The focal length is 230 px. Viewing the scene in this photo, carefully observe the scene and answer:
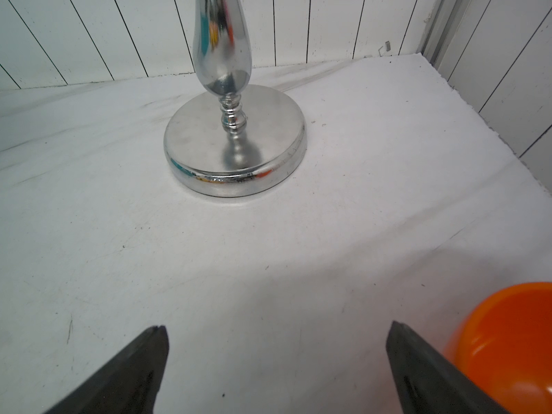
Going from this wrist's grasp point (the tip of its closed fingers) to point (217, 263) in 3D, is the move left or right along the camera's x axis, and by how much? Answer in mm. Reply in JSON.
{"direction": "left", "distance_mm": 44}

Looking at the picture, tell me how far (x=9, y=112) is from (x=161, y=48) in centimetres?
21.6

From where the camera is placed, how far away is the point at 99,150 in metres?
0.26

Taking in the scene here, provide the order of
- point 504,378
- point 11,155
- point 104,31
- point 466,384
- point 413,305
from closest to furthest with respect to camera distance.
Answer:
point 466,384 → point 504,378 → point 413,305 → point 11,155 → point 104,31

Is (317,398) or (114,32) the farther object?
(114,32)

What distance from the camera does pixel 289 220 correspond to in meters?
0.19

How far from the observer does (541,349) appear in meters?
0.11

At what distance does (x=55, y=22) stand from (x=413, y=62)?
0.51m

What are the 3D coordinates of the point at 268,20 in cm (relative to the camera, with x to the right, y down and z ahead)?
(-1.0, -25.4, 34.0)

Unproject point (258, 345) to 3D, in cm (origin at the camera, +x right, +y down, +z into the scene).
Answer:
(-1.1, 7.9, 14.2)

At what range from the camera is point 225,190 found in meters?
0.20

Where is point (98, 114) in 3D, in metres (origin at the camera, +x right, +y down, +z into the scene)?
(-0.228, -0.111, 0.296)

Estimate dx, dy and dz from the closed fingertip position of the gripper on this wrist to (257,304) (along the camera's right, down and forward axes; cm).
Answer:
(-1.3, 1.0, 6.0)

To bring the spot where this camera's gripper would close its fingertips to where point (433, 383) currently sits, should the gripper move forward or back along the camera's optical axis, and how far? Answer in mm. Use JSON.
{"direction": "back", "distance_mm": 24}

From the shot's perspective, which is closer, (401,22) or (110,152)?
(110,152)

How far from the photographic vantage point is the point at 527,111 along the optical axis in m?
0.24

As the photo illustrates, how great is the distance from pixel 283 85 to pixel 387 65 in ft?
0.51

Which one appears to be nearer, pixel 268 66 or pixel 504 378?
pixel 504 378

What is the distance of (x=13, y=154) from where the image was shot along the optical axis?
0.26 m

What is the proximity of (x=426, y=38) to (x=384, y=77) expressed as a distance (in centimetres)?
13.0

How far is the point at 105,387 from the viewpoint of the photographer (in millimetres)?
65

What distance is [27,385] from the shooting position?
13.6 cm

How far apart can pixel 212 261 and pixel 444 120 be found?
11.06 inches

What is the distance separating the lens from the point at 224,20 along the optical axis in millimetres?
155

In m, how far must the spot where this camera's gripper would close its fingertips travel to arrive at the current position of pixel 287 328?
0.06

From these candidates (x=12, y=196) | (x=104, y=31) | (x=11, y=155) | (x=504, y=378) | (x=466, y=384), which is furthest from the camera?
(x=104, y=31)

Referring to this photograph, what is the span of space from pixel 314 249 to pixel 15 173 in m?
0.32
